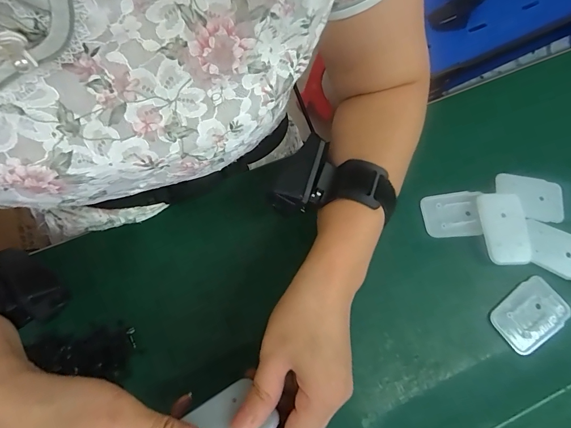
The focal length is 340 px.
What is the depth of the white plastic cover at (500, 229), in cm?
32.3
